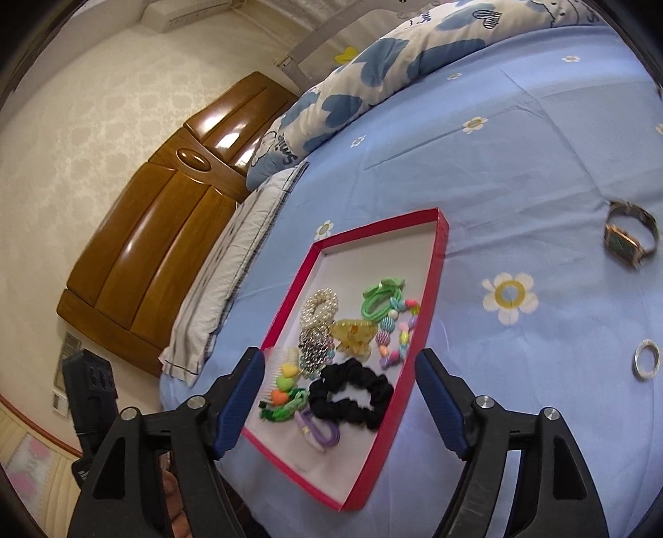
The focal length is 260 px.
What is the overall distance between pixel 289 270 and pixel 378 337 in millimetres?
280

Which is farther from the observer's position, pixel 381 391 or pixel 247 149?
pixel 247 149

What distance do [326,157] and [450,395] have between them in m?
0.755

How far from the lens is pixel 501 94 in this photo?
0.277 metres

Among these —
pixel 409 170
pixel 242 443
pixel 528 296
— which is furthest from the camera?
pixel 409 170

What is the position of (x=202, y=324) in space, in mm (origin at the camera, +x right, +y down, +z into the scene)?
(-329, 99, 557)

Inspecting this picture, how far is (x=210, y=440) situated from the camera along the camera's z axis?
0.060 m

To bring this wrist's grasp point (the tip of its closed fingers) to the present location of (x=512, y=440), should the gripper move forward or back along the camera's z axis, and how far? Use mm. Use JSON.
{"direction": "back", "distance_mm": 72}

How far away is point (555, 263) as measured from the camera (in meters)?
0.145

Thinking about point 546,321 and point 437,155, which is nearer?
point 546,321

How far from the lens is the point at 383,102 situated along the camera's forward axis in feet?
2.140

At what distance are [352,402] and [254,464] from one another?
172mm

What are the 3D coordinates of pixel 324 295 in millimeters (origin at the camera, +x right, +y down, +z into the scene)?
(-15, 15, 323)

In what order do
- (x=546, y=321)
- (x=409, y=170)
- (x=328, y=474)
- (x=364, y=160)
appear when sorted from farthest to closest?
(x=364, y=160)
(x=409, y=170)
(x=328, y=474)
(x=546, y=321)

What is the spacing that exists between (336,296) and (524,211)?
0.235 metres

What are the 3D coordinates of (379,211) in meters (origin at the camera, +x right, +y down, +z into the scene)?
(0.063, -0.107, 0.359)

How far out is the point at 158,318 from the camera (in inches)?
31.16

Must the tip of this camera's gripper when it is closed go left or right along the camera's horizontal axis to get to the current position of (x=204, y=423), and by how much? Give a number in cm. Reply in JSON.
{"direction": "left", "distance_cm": 4.4}

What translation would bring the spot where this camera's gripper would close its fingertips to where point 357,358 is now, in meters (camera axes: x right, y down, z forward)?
(0.019, 0.036, 0.111)

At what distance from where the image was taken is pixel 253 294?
0.529 meters

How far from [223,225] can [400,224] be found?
930 millimetres

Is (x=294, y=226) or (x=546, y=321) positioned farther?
(x=294, y=226)

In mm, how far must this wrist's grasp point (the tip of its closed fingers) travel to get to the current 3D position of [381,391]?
74

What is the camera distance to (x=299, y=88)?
1.360 m

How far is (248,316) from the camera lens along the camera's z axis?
1.596ft

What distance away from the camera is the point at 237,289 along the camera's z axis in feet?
1.990

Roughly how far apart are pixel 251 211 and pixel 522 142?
706 mm
